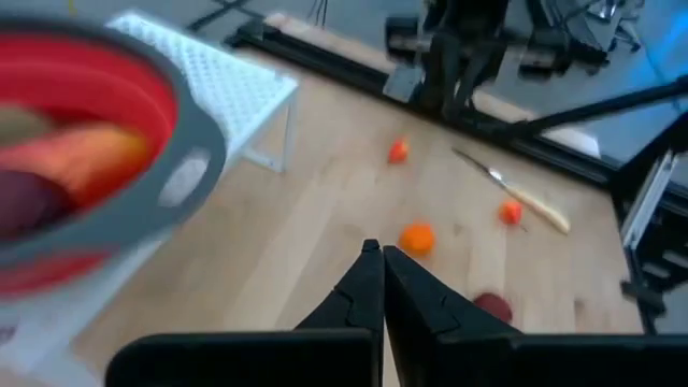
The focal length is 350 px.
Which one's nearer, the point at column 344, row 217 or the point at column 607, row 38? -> point at column 344, row 217
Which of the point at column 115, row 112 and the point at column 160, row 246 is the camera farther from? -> point at column 160, row 246
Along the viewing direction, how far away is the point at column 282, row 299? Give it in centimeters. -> 36.3
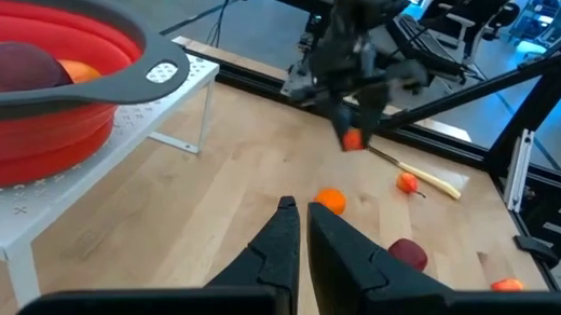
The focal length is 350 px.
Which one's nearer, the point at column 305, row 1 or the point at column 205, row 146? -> point at column 205, row 146
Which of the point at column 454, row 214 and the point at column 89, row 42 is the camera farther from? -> point at column 454, row 214
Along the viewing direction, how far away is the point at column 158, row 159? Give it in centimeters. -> 47.2
